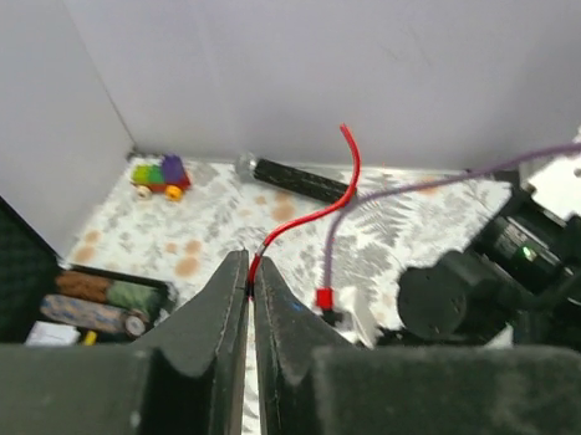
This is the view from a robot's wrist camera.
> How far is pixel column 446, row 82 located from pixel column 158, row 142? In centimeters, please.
That's roughly 56.8 centimeters.
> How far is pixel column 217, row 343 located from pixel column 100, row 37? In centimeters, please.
That's roughly 89.1 centimeters.
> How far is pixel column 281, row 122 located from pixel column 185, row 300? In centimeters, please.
That's roughly 36.4 centimeters.
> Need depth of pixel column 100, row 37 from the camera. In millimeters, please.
Depth: 836 millimeters.
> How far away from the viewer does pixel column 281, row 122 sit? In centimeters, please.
Roughly 88.1 centimeters.
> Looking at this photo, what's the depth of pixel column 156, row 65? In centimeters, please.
Close to 85.3 centimeters.
